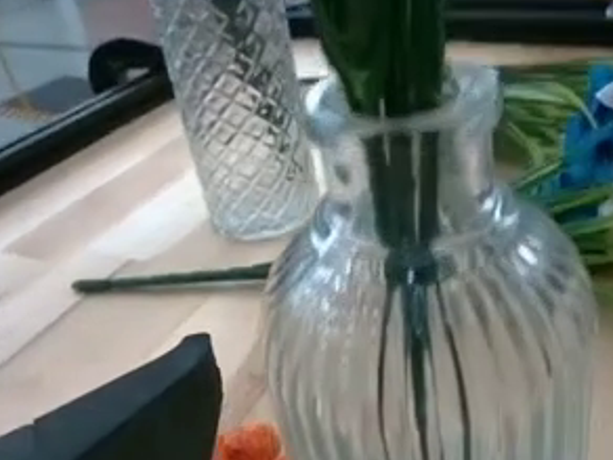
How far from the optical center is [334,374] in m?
0.110

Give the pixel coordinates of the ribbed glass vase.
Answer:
[429,368]

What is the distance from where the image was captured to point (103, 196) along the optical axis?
390 millimetres

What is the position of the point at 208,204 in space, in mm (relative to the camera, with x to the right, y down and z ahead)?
(-45, -12, 330)

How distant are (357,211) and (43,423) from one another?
50mm

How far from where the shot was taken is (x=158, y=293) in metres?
0.298

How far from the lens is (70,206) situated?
38.4 cm

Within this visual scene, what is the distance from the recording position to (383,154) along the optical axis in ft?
0.311

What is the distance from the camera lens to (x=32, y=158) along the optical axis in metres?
0.429

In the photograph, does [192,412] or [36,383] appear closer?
[192,412]

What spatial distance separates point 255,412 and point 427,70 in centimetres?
16.0

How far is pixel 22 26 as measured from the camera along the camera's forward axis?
4665 mm

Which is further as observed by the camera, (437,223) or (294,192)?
(294,192)

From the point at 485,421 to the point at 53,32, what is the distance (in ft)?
15.482

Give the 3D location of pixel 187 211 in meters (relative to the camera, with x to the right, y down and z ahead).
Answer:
(-0.059, -0.009, 0.357)

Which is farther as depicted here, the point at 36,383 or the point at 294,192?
the point at 294,192

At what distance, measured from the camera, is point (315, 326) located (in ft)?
0.364
